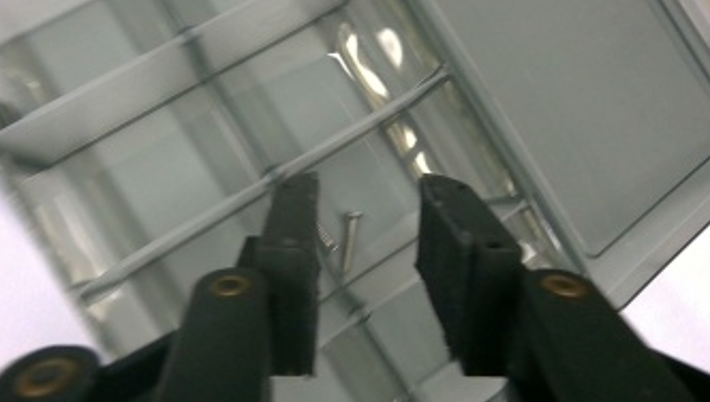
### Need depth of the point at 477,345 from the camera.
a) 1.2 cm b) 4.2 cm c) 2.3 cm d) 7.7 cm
d) 7.7 cm

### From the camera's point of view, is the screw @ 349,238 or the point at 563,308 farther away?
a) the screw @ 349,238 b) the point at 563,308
a) the screw @ 349,238

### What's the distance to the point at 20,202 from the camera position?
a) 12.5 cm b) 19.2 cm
a) 12.5 cm

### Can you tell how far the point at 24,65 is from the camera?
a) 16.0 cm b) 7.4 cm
a) 16.0 cm

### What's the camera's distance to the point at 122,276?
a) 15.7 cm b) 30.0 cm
a) 15.7 cm

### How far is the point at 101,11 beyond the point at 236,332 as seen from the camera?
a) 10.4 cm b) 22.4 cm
a) 10.4 cm

